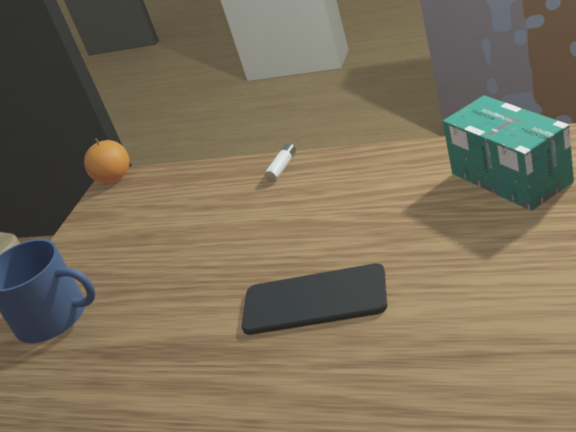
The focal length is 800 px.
1. Can you tell how far the box seen at <510, 151> is from the camera, in cm?
83.0 cm
2. Work out how far the phone seen at <314, 299> is from the camera's viewpoint. (in cm)
82.2 cm
3. How far does the phone seen at <314, 299> sit from the battery seen at <280, 162>, in cm?
27.5 cm
4. Pick the farther one: the mug seen at <40, 296> or the battery seen at <280, 162>.
the battery
